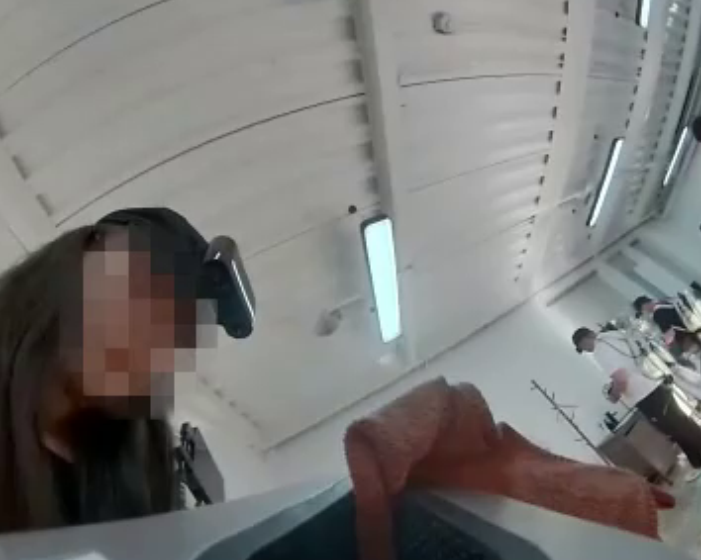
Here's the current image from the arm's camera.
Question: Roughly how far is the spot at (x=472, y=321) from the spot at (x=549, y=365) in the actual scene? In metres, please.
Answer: It's about 1.15 m.

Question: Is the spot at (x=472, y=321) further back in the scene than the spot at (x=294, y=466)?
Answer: yep

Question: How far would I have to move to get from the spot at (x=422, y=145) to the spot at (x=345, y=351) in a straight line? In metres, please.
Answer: Around 2.02 m.

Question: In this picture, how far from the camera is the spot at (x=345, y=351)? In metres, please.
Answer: It's roughly 2.99 m from the lens.

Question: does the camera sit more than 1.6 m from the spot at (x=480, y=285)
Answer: yep

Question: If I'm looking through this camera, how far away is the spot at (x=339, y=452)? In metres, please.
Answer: It's 2.93 m away.

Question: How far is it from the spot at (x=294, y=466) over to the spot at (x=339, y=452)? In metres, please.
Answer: The distance is about 0.54 m.

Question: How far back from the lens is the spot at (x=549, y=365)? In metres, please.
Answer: Looks like 3.08 m.

